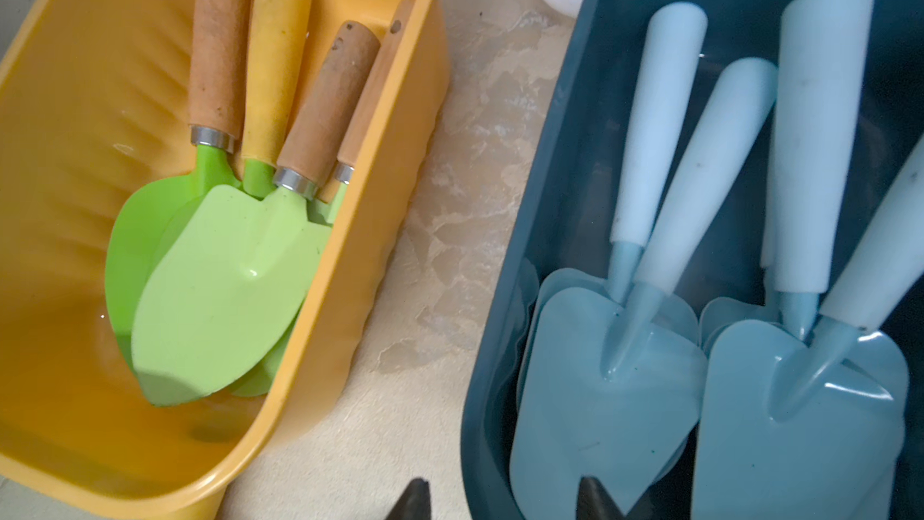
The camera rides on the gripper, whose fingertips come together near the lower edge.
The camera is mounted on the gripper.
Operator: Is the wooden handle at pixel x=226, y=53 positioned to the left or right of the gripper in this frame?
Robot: left
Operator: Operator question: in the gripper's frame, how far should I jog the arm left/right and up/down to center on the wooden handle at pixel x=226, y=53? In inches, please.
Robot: 5.6 in to the left; 4.3 in up
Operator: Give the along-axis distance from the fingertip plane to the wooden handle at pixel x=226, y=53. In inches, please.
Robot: ~6.1 in
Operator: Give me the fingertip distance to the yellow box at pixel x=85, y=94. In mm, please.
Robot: ~245 mm
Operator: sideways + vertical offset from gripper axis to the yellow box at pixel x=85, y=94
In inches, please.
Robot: 7.5 in to the left; 3.6 in up
